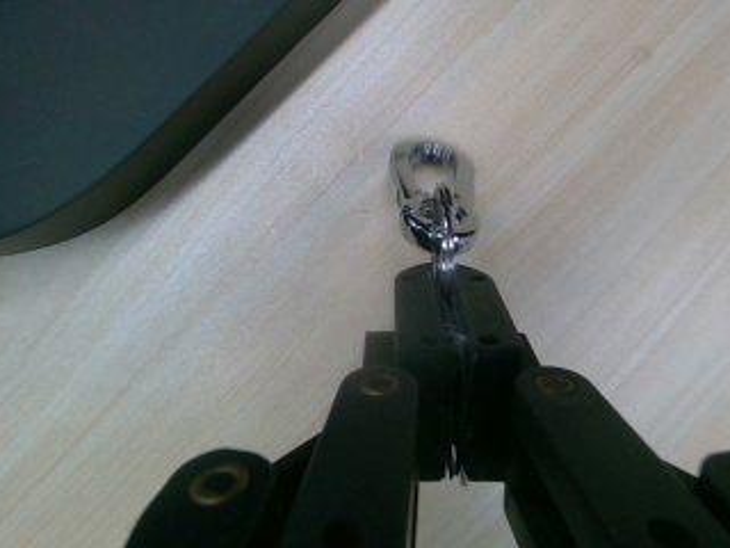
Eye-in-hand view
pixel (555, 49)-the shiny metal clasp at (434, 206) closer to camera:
The shiny metal clasp at (434, 206)
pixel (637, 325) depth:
154 millimetres
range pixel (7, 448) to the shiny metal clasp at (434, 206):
137 millimetres
